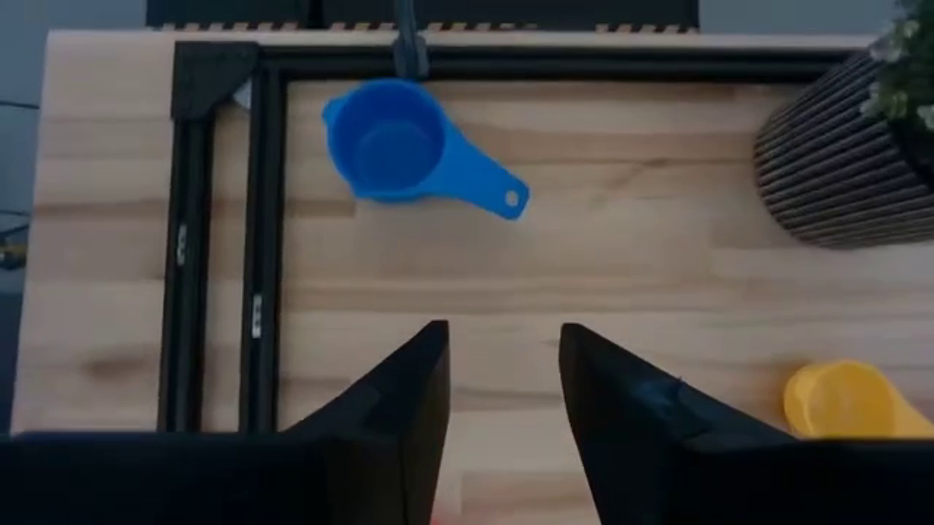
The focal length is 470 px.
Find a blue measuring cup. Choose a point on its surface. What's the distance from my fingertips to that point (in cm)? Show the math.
Where the fingertips would meet: pixel (513, 349), depth ≈ 11.0 cm
Blue measuring cup: pixel (403, 155), depth ≈ 35.6 cm
Ahead = object depth − fingertip depth = 35.6 − 11.0 = 24.6 cm
Right of the fingertips ≈ -6.0 cm
Down from the fingertips ≈ -10.3 cm
Straight-line distance = √(ahead² + right² + down²) = √(24.6² + (-6.0)² + (-10.3)²) = 27.3 cm
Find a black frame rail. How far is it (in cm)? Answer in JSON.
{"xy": [215, 64], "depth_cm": 34.1}
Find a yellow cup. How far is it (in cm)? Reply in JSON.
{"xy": [844, 403], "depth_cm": 33.4}
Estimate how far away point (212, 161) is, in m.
0.35
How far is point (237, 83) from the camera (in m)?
0.34
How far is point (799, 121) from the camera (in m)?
0.32
